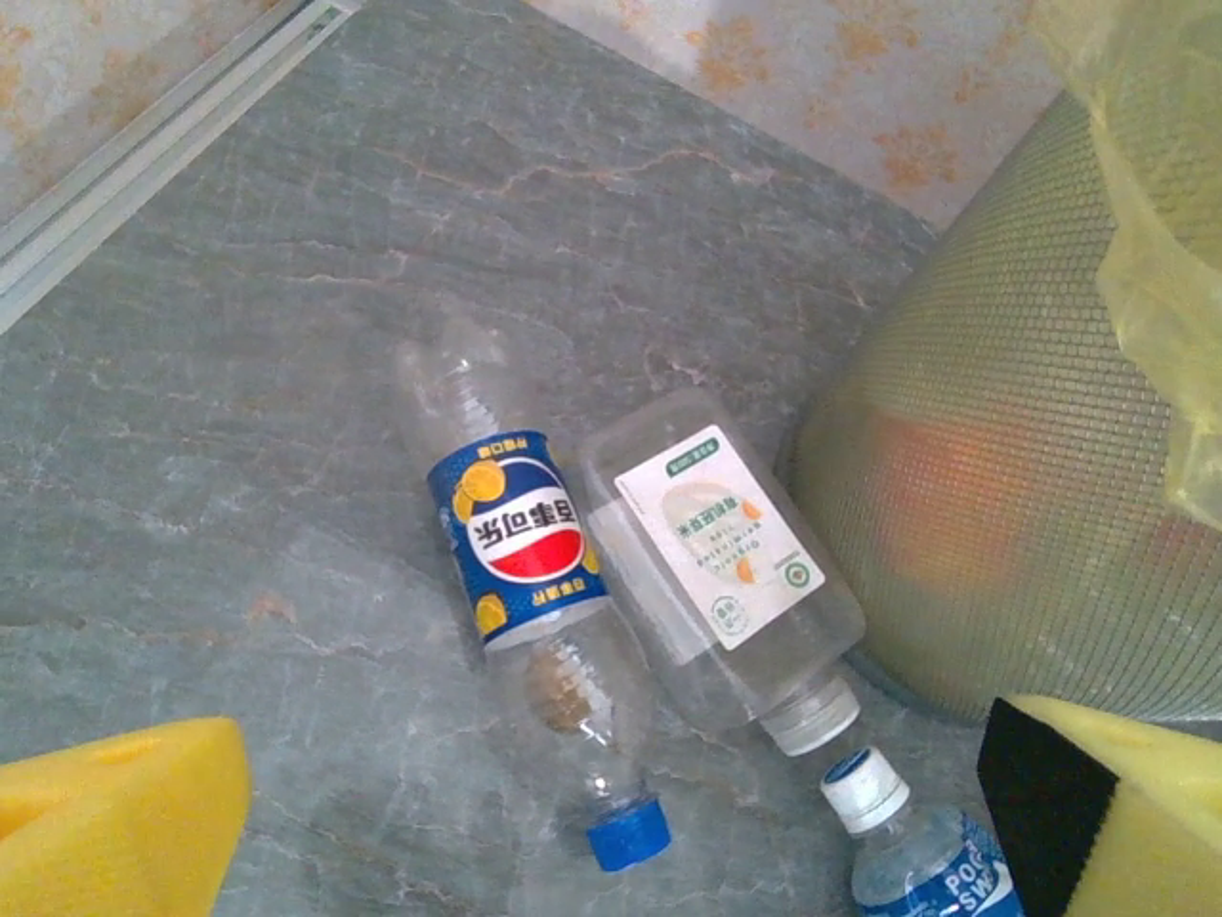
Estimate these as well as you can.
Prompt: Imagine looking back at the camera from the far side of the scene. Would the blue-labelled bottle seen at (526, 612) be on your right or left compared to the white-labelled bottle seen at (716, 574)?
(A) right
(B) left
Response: A

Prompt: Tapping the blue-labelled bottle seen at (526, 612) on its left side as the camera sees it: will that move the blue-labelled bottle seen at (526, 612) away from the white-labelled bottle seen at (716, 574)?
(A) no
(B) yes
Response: A

